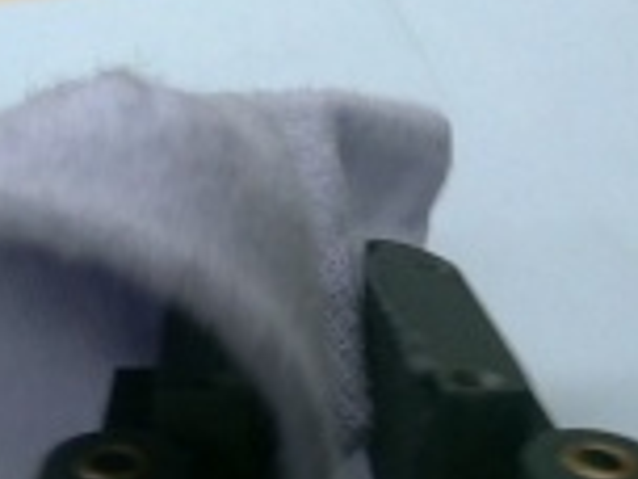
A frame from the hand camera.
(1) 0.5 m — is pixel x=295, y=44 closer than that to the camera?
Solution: yes
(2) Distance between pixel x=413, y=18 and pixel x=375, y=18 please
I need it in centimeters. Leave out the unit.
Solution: 1.1
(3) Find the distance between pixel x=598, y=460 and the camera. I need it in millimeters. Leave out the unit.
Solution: 72
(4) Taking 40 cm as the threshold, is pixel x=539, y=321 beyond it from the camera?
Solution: no
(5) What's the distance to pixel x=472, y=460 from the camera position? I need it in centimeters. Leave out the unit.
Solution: 7.4
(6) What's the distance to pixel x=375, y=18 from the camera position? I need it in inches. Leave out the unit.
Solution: 10.9
